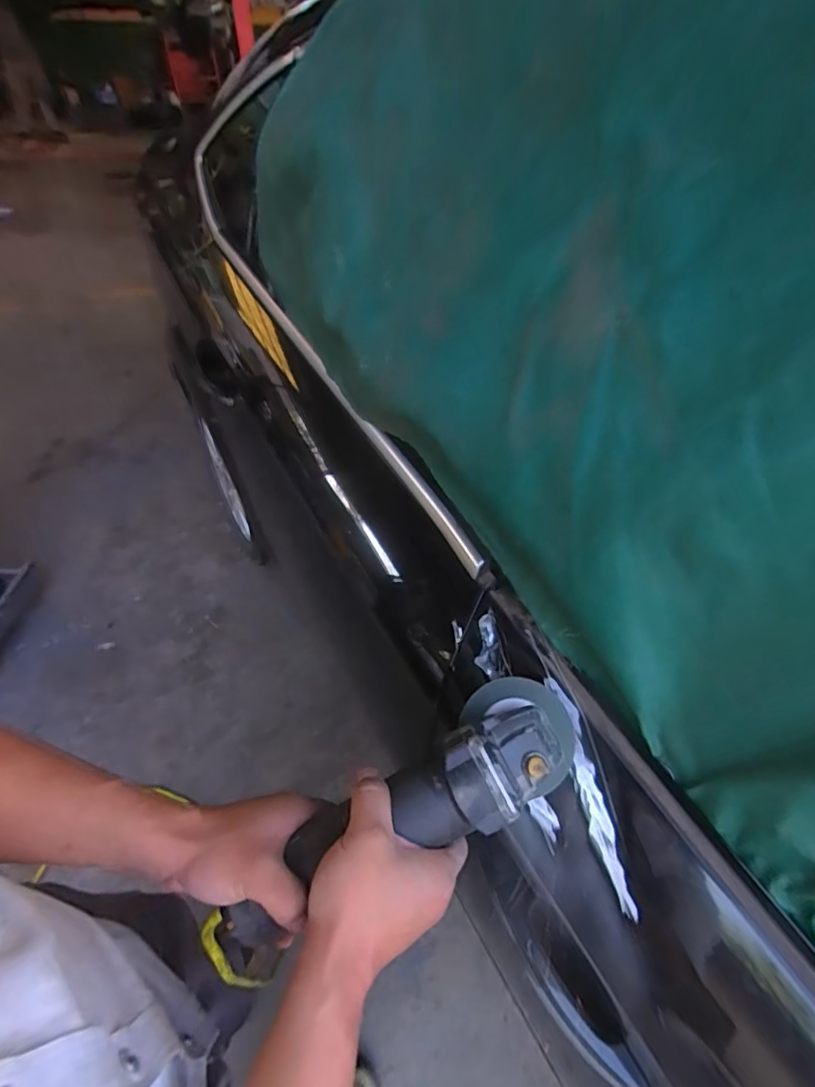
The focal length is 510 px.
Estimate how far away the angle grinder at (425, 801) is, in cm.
37.3
